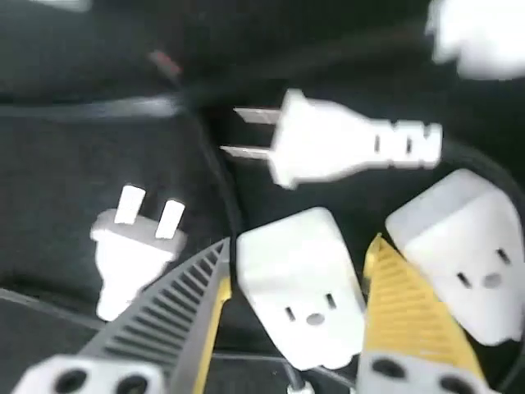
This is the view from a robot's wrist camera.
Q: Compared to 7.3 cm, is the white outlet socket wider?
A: no
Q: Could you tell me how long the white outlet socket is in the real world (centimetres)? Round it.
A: 5 cm
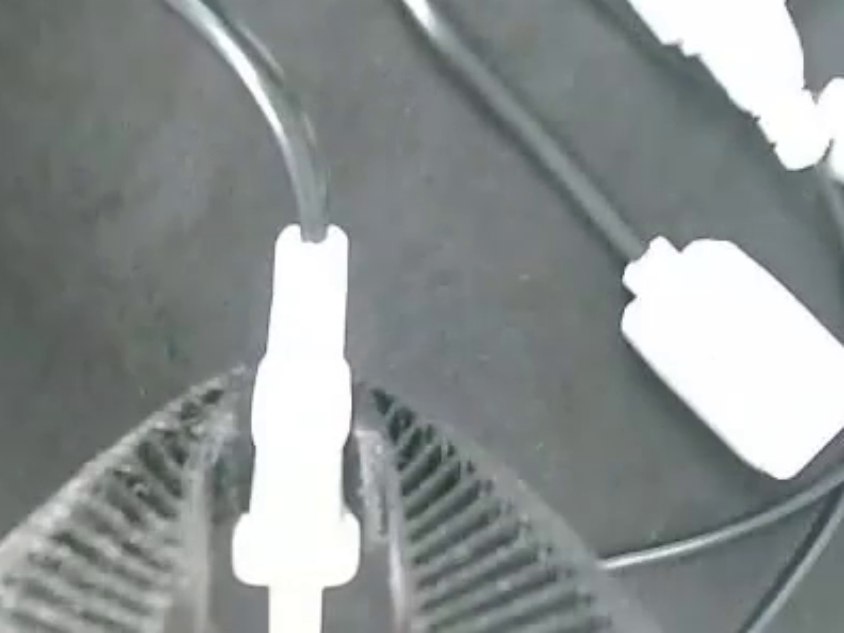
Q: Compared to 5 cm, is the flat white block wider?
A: no
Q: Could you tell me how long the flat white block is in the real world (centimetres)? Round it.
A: 5 cm
